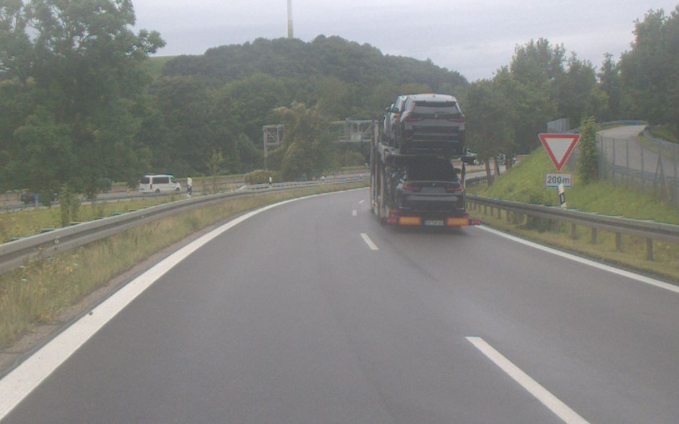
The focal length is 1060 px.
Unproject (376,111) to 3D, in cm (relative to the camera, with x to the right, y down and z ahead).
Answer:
(115, -301, 3338)

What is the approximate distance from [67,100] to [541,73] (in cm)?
2919

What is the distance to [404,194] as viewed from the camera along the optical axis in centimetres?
2824

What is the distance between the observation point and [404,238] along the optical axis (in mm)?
28267

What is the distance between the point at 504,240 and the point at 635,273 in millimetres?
12471

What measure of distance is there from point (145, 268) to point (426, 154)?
13400mm

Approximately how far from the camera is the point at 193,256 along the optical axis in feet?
64.6

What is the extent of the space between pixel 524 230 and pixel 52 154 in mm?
27303

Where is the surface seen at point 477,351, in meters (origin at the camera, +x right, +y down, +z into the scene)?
(1.24, 1.19, 9.73)

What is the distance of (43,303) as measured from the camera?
35.6 feet

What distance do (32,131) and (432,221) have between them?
24.2 metres

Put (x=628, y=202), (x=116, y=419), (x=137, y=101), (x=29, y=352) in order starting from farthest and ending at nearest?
1. (x=137, y=101)
2. (x=628, y=202)
3. (x=29, y=352)
4. (x=116, y=419)

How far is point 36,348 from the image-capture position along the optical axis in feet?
29.5

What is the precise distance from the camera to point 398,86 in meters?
33.2

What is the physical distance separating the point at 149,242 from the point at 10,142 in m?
33.7

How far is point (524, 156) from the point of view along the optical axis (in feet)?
101

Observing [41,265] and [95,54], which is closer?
[41,265]

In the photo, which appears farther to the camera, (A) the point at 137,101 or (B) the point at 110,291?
(A) the point at 137,101

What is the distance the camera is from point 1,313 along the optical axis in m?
10.4

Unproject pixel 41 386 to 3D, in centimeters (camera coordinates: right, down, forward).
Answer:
(-213, 120, 753)

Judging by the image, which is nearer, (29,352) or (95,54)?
(29,352)

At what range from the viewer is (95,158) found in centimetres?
5111

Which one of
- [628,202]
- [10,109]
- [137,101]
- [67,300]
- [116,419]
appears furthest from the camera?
[137,101]
